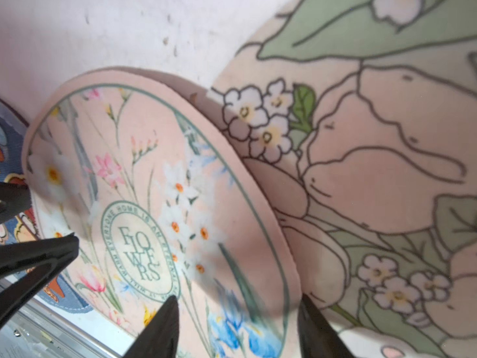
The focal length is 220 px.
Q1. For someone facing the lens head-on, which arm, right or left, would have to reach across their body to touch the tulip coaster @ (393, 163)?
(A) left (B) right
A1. B

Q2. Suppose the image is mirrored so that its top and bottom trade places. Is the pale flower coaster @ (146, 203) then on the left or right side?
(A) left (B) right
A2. A

